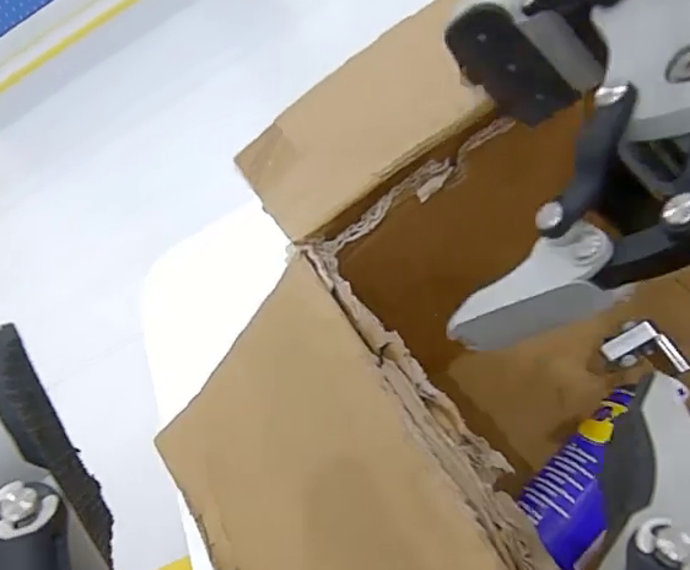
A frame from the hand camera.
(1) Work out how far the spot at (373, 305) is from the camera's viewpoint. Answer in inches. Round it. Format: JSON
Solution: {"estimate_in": 12}
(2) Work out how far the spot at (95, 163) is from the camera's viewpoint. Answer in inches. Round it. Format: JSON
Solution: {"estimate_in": 76}
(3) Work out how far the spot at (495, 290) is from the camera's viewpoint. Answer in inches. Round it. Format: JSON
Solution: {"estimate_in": 7}
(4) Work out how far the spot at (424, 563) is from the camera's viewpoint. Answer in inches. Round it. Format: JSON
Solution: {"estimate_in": 7}
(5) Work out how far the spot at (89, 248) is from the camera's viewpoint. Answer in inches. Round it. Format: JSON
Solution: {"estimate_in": 67}
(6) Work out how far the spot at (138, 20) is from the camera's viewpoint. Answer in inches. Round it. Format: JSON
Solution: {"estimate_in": 93}
